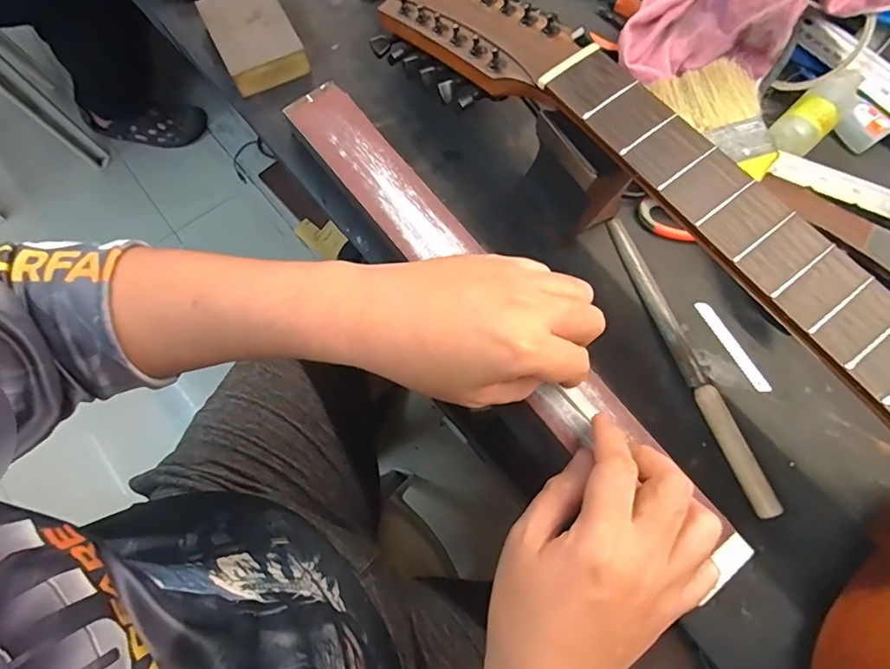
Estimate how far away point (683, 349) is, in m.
0.353
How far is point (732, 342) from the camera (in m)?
0.370
